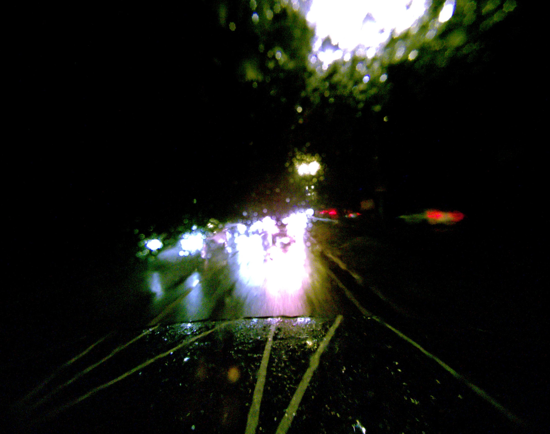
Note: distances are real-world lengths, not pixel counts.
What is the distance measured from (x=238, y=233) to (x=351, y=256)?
1493cm

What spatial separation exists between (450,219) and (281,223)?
449 inches

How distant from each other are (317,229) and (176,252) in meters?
12.6

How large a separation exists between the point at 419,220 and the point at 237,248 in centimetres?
1473

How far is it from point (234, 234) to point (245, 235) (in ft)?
8.34

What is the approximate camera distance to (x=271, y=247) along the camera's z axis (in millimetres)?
10331

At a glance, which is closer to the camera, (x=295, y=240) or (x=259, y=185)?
(x=295, y=240)

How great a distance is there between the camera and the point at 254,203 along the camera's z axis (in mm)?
57444

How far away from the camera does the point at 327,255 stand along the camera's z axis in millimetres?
7478

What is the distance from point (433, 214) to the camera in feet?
47.1

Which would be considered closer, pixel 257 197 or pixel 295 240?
pixel 295 240

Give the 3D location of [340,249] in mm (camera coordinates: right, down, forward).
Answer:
(2688, 1253, 8092)

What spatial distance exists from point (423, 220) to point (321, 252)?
39.4ft

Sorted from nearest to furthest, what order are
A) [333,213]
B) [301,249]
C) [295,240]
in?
1. [301,249]
2. [295,240]
3. [333,213]

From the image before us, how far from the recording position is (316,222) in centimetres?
2655

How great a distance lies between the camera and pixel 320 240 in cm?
1129

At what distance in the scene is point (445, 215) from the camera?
525 inches

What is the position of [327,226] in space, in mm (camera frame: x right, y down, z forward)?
(4488, 672, 16733)

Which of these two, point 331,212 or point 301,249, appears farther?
point 331,212

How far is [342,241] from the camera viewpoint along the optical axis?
9853mm

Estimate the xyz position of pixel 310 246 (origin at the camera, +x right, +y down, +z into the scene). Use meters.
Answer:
(1.78, 1.44, 9.98)

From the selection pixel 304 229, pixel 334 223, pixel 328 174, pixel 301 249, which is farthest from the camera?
pixel 304 229

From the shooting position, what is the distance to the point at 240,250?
984 centimetres
